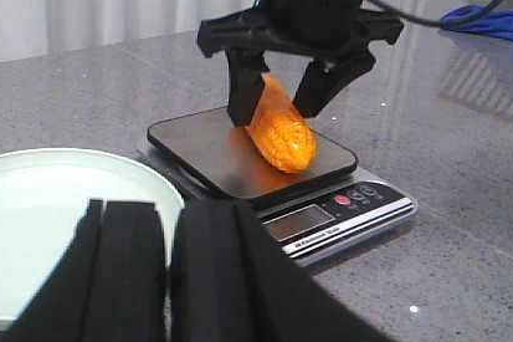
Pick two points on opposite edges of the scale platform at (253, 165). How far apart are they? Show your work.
True size ≈ 20.1 cm
Edge pixels: (173, 118), (374, 237)
Apparent size = √((374 - 173)² + (237 - 118)²) = 234 px
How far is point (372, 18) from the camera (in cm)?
44.7
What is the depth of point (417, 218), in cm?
48.7
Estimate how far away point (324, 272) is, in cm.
41.9
